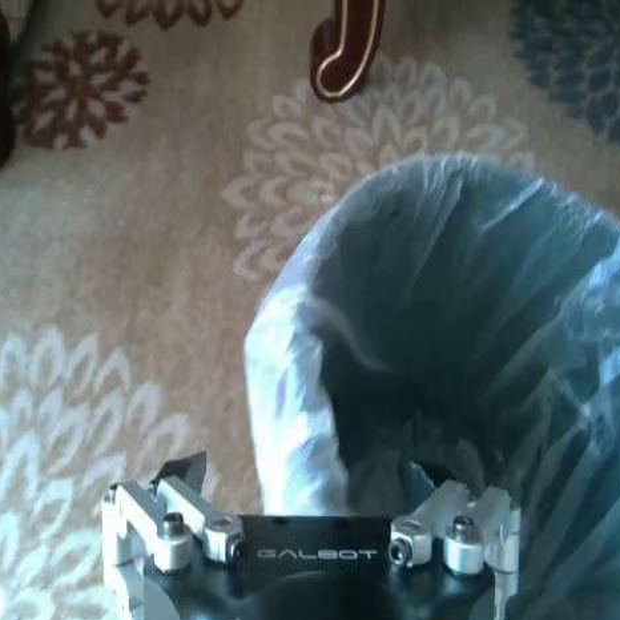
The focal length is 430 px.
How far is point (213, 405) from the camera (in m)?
0.49
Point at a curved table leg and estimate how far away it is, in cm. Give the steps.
Position in the image: (345, 43)
Edge pixels: (311, 42), (374, 54)
Size in pixels = sqrt((374 - 311)**2 + (54 - 42)**2) = 64 px
Physical size ~ 9.7 cm
Distance from the camera = focal length * physical size / size in pixels = 430 * 9.7 / 64 = 65.2 cm
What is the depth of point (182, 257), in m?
0.57
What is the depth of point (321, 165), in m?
0.63
